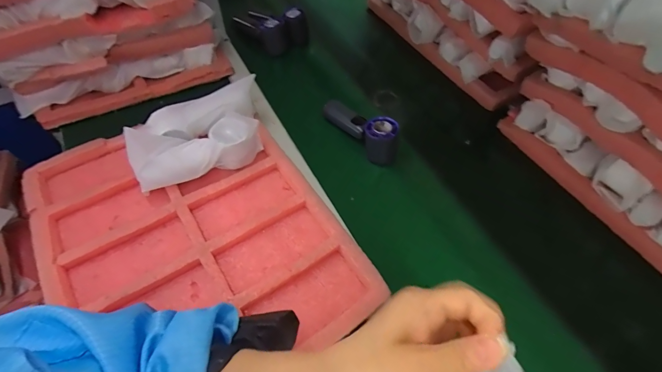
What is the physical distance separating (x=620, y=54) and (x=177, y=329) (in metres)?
0.558

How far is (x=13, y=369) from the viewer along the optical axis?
0.184 meters

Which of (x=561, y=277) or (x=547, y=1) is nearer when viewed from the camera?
(x=547, y=1)

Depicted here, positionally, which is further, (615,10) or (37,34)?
(37,34)

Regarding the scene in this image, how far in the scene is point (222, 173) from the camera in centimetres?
50.1

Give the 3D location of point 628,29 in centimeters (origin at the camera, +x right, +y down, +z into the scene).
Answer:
(34.2, -18.0, 38.5)

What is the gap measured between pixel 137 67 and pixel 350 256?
1.761ft

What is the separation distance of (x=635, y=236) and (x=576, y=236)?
0.552 ft

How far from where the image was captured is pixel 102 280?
404 mm

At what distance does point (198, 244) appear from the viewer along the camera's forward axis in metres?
0.438

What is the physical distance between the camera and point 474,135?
0.712 meters

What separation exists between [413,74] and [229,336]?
72.1 cm

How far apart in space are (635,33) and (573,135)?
0.181 m

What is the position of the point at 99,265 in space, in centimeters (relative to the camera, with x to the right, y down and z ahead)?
(-28.8, 9.9, 41.7)

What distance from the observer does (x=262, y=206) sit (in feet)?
1.607

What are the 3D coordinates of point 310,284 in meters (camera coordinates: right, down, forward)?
(-0.025, 0.122, 0.414)

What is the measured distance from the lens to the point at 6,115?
698mm

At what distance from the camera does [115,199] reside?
480 mm

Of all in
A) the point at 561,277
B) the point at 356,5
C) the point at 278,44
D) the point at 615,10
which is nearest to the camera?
the point at 615,10

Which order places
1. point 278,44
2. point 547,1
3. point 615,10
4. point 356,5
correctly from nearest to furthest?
point 615,10 → point 547,1 → point 278,44 → point 356,5

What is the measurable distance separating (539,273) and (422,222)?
250 mm

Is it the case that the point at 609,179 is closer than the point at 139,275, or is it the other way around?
the point at 139,275

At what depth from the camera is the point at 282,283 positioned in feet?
1.336
